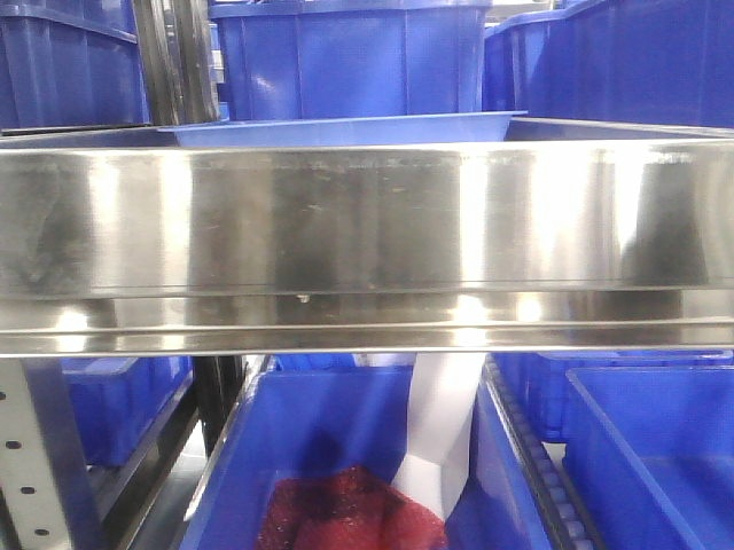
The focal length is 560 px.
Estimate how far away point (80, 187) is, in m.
0.255
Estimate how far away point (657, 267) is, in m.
0.262
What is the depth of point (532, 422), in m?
1.020
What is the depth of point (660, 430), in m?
0.910
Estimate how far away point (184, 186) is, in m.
0.254
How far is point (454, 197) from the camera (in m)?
0.255
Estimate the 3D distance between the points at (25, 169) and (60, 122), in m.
0.580
